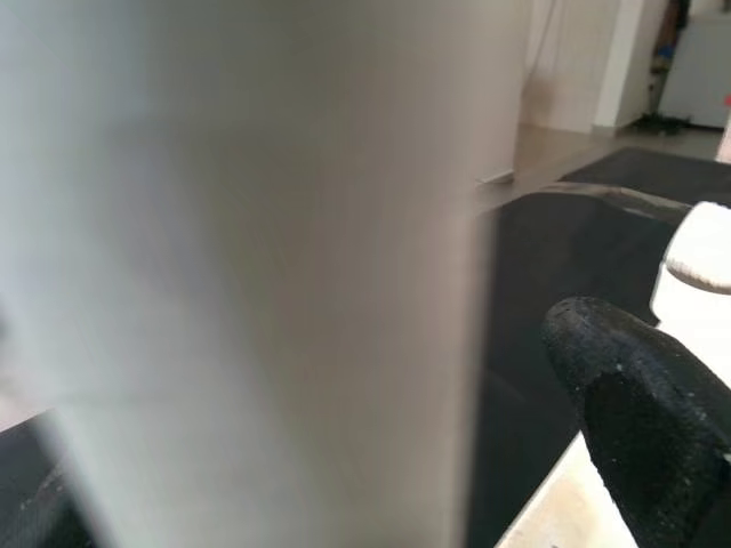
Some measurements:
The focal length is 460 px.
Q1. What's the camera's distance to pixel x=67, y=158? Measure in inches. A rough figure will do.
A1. 3 inches.

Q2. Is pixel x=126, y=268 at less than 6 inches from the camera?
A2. yes

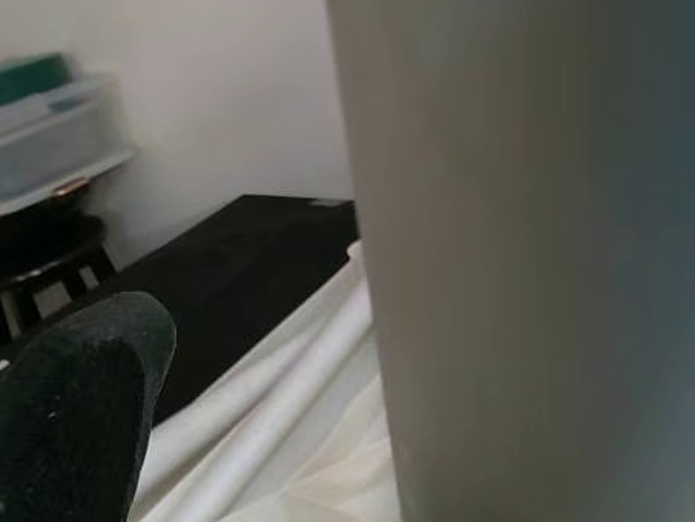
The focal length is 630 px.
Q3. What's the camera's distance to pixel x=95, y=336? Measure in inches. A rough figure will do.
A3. 3 inches.

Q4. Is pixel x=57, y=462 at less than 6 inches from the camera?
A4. yes

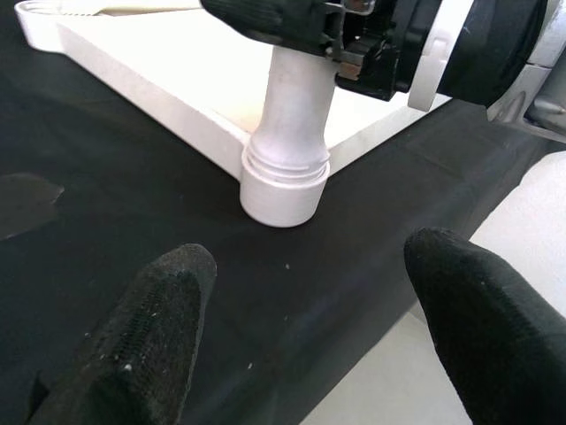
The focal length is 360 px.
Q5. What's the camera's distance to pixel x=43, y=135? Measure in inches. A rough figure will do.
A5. 10 inches.

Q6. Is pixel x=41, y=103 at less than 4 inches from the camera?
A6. no

